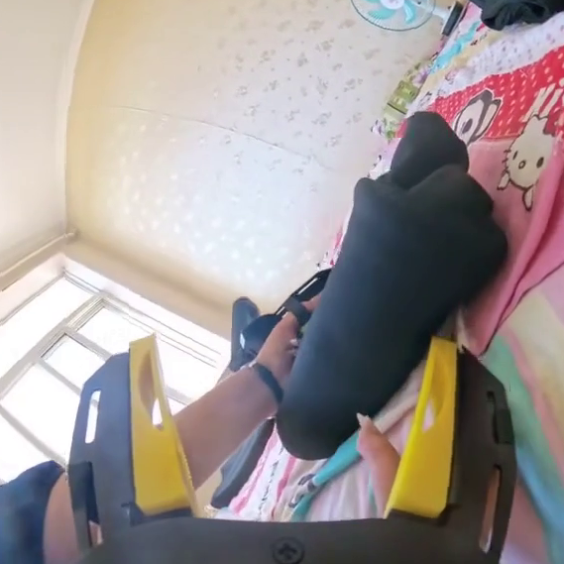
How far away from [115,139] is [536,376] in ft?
8.815

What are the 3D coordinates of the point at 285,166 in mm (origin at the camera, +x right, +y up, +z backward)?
(23, 765, -1781)

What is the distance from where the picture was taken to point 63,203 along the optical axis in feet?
7.781

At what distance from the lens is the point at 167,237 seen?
229.4 centimetres

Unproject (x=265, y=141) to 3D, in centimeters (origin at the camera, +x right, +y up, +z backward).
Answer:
(-11.1, 92.6, -173.6)

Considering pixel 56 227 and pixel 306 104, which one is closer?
pixel 306 104

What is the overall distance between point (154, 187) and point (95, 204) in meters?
0.767

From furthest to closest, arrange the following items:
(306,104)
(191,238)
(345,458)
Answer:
(191,238), (306,104), (345,458)

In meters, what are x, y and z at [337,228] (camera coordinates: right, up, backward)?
(0.373, 0.371, -1.879)

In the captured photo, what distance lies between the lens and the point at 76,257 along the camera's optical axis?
233.8cm

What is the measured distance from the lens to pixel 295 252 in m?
2.050

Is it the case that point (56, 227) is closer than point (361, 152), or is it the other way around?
point (361, 152)

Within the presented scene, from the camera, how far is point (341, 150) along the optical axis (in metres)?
1.633

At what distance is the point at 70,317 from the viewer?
6.790ft

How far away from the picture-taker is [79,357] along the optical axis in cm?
186.4

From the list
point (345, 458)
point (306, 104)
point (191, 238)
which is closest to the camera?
point (345, 458)

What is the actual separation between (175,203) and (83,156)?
1116mm

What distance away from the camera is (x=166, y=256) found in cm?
238.2

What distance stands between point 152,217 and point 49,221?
1.275 m

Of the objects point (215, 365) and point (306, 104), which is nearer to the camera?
point (306, 104)

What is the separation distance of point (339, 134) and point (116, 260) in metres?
2.250

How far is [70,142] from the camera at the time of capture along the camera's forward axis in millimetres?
2032

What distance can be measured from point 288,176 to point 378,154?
584 millimetres
